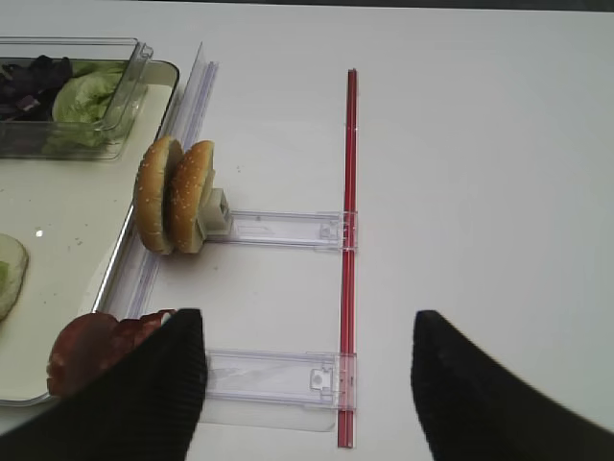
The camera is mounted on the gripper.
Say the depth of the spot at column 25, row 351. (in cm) The spot at column 25, row 351 lies at roughly 34.6 centimetres from the camera.
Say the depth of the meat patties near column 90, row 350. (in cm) The meat patties near column 90, row 350 lies at roughly 28.4 centimetres from the camera.
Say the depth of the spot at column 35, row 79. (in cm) The spot at column 35, row 79 lies at roughly 49.0 centimetres from the camera.
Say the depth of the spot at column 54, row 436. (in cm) The spot at column 54, row 436 lies at roughly 6.7 centimetres from the camera.
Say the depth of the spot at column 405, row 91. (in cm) The spot at column 405, row 91 lies at roughly 52.0 centimetres from the camera.
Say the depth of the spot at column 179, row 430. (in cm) The spot at column 179, row 430 lies at roughly 10.1 centimetres from the camera.
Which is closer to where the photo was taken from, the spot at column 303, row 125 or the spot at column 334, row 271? Of the spot at column 303, row 125 and the spot at column 334, row 271, nearest the camera position is the spot at column 334, row 271.
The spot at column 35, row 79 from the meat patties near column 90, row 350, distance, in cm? The straight-line distance between the spot at column 35, row 79 and the meat patties near column 90, row 350 is 33.9 centimetres.
